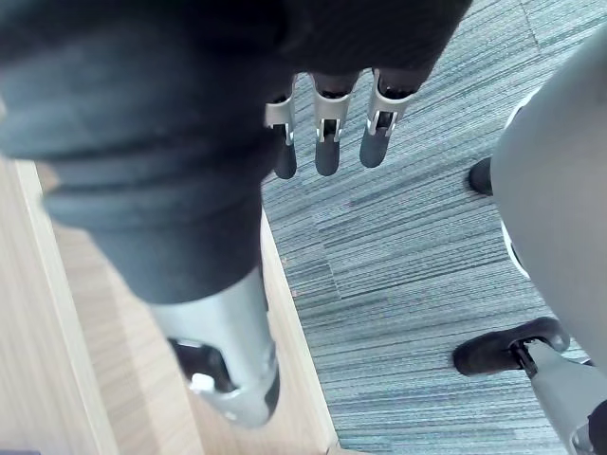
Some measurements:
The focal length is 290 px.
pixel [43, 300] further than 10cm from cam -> yes
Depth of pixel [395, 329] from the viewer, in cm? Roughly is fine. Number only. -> 60
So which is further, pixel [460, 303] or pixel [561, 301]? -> pixel [460, 303]
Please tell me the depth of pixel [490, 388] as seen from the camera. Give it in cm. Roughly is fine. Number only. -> 54
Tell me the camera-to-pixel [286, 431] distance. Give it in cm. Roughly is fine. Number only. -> 64
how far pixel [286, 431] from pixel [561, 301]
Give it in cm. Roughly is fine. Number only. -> 66
